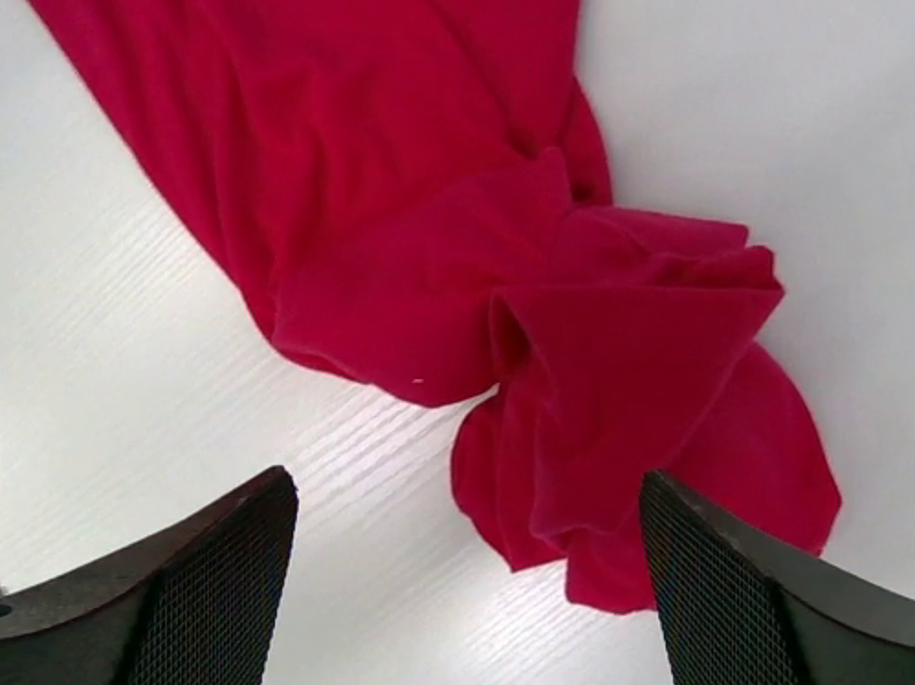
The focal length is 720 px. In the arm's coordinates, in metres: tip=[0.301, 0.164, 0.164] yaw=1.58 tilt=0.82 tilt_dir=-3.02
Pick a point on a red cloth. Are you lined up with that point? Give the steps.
Red cloth: at (367, 129)
Where the gripper would land if it went straight down: (502, 429)
Error right in the picture ≈ -0.060 m
Error up in the picture ≈ 0.118 m
Picture right, in the arm's axes = (cos(yaw), sin(yaw)) = (cos(1.58), sin(1.58)) = (-0.009, 1.000)
Picture up, in the arm's axes = (-sin(yaw), cos(yaw)) = (-1.000, -0.009)
Move = error right × picture right + error up × picture up = -0.060 × (-0.009, 1.000) + 0.118 × (-1.000, -0.009) = (-0.117, -0.061) m
Goal = tip + move = (0.301, 0.164) + (-0.117, -0.061) = (0.184, 0.103) m
Distance to move = √((-0.117)² + (-0.061)²) = 0.132 m
Lined up (within 0.02 m)? 0.132 ≥ 0.02, so no
